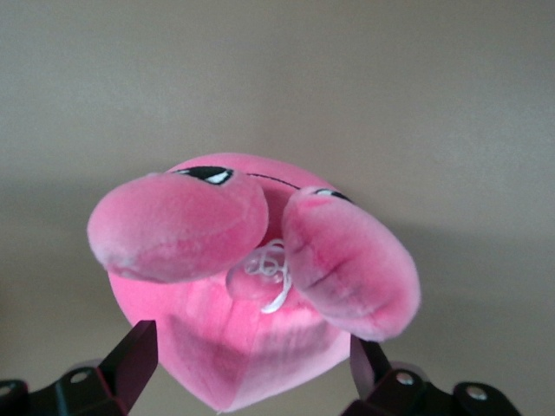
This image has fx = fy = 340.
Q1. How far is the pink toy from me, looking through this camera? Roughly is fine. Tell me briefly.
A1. 13 cm, roughly.

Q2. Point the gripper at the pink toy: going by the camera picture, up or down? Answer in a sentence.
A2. That's a move up.

